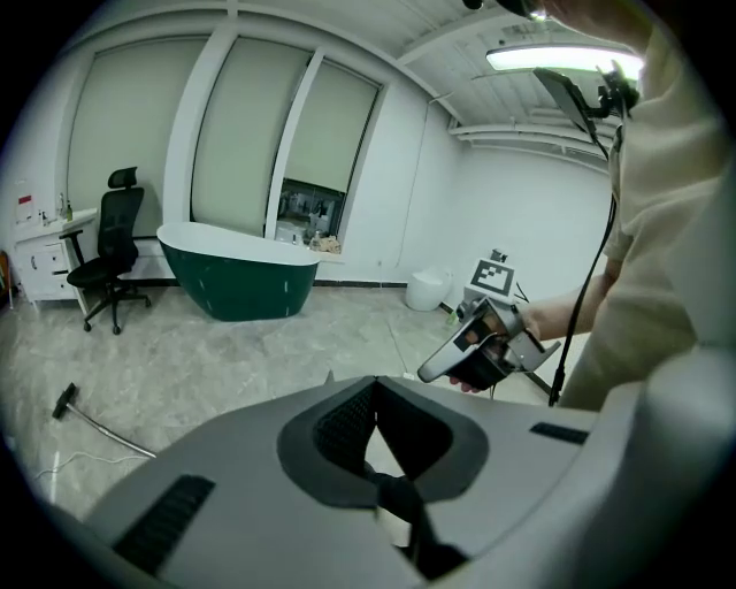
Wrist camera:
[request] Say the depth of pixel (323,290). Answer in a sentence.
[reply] Pixel (323,290) sits 203.8 centimeters from the camera.
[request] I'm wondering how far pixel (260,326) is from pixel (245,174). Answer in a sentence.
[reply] distance from pixel (245,174) to pixel (260,326) is roughly 143.4 centimeters
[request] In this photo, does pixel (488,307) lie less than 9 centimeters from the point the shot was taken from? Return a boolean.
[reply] false
